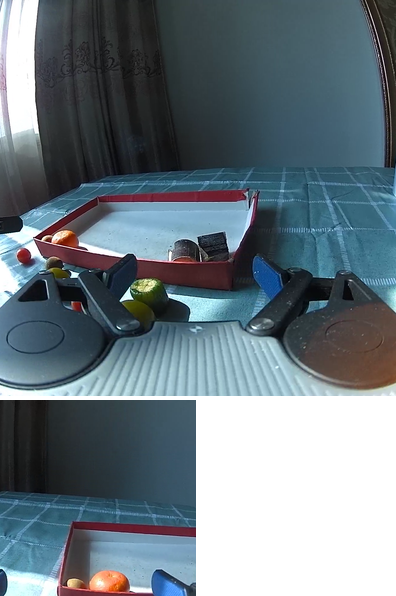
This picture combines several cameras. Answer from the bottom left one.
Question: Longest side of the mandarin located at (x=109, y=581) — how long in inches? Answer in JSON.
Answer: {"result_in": 1.7}

